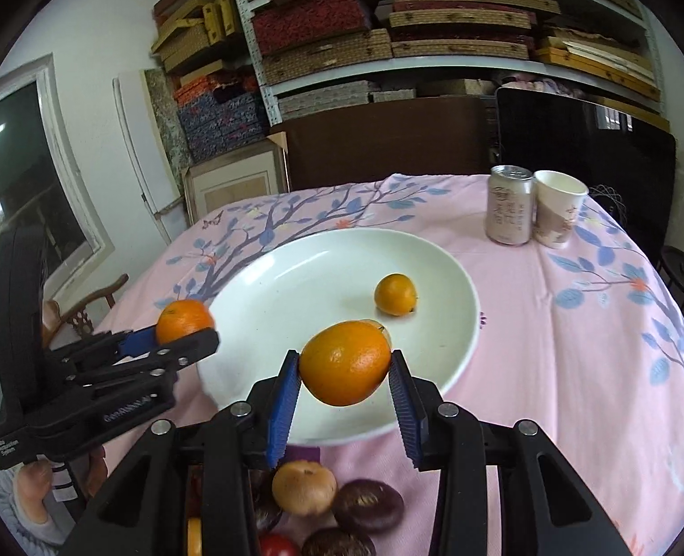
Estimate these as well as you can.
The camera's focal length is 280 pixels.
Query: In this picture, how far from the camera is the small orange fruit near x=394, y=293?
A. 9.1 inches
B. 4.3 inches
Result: A. 9.1 inches
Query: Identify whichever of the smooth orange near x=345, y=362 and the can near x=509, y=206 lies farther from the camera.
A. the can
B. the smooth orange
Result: A. the can
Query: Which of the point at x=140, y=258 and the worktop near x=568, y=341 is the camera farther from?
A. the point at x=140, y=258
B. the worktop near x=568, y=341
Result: A. the point at x=140, y=258
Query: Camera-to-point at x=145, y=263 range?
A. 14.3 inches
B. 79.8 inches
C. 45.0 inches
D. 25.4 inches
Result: C. 45.0 inches
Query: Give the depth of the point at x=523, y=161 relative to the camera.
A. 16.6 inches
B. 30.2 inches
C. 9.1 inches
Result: B. 30.2 inches
